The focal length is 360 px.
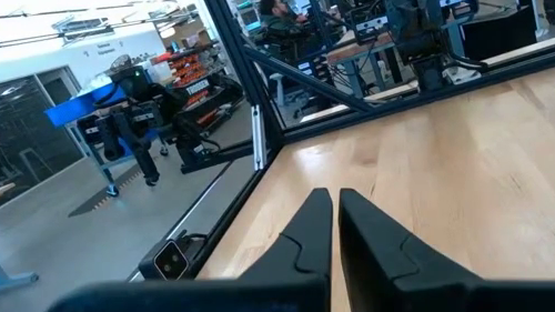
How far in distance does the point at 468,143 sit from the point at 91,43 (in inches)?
227.06

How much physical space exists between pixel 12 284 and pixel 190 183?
62.39 inches

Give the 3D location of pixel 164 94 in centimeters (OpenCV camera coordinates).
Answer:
(-28.7, -15.7, 93.4)

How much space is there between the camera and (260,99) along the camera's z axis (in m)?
0.797

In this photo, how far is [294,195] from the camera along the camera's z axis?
0.563 meters

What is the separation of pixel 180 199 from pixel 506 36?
2.925 m

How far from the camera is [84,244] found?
321.4cm

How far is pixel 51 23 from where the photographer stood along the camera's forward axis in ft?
16.687

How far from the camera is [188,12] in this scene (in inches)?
207.39

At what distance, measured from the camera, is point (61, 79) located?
17.223ft

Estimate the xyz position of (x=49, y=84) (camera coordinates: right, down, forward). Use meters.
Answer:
(-3.207, -1.006, 5.206)

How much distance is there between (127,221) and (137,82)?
265.6cm

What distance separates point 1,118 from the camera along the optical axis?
4922 millimetres

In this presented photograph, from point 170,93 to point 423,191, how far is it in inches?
28.09

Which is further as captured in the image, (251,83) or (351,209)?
(251,83)

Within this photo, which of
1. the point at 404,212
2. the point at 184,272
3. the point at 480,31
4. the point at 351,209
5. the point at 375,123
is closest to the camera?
the point at 351,209

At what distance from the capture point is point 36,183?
17.332 feet

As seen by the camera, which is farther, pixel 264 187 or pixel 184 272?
pixel 264 187

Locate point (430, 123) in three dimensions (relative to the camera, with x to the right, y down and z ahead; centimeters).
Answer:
(26.3, -5.5, 59.6)

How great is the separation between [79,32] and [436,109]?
5.753 metres

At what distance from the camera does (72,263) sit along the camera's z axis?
2952 mm

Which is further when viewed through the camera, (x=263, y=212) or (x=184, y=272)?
(x=263, y=212)

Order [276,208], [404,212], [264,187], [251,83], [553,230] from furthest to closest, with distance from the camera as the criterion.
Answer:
1. [251,83]
2. [264,187]
3. [276,208]
4. [404,212]
5. [553,230]
